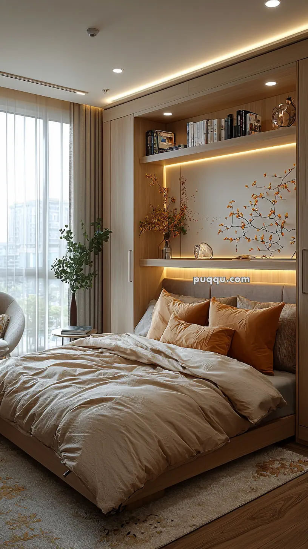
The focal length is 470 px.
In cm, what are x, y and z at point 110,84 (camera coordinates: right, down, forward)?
(-39, -170, 423)

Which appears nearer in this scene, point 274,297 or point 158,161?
point 274,297

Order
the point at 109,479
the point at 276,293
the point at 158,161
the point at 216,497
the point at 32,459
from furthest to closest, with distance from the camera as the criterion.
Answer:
the point at 158,161 → the point at 276,293 → the point at 32,459 → the point at 216,497 → the point at 109,479

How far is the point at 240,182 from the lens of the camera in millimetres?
4086

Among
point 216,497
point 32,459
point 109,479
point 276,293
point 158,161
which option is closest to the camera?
point 109,479

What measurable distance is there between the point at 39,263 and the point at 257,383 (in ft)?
8.55

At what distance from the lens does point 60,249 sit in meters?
4.81

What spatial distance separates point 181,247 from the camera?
4609 mm

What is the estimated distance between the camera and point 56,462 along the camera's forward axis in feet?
8.10

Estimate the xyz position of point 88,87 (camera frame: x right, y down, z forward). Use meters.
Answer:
(-0.59, -1.70, 4.29)

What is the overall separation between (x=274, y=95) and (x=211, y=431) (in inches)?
105

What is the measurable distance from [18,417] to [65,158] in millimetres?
2961

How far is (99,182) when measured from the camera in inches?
196

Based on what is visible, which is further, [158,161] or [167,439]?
[158,161]

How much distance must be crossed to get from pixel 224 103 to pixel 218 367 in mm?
2287

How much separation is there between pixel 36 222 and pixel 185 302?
1.70 meters

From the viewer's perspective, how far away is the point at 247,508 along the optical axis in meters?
2.33

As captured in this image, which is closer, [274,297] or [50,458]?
[50,458]

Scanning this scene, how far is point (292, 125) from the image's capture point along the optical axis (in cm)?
346

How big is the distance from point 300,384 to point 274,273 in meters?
0.99

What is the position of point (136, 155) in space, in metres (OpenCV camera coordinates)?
(-0.17, -1.14, 4.53)

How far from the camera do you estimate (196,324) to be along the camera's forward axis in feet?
12.0

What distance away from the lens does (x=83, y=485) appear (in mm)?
2176
